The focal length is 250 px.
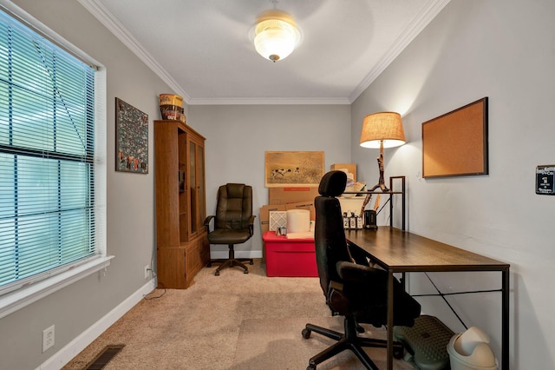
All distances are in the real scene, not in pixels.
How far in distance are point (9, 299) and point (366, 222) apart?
2.56 metres

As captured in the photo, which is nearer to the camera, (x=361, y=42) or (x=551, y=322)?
(x=551, y=322)

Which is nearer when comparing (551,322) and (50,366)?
(551,322)

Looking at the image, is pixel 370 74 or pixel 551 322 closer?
pixel 551 322

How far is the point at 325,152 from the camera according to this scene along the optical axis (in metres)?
4.14

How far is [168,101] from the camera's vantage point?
9.96ft

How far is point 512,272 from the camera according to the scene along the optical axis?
1343 mm

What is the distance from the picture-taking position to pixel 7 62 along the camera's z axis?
1.37 m

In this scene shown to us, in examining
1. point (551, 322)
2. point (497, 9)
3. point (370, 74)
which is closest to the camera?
point (551, 322)

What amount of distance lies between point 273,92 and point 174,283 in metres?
2.97

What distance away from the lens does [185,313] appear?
7.77 ft

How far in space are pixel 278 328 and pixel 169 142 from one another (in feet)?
7.66

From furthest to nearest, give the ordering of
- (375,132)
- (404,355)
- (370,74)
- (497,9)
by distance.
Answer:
(370,74) → (375,132) → (404,355) → (497,9)

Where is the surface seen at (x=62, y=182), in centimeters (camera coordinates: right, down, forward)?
(-153, -2, 175)

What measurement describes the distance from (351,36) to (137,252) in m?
3.05

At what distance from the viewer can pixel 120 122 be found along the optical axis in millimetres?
2301

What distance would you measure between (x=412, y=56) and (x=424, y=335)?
2325 mm

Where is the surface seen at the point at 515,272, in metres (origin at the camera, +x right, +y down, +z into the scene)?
(1.28, 0.47, 1.32)

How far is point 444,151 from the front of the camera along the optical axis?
1.86 m

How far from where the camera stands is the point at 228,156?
4113 millimetres

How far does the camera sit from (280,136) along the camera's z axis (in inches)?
162

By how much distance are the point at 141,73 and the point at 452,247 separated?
332cm

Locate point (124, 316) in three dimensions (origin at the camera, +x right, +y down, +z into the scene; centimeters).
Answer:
(-143, 123, 230)
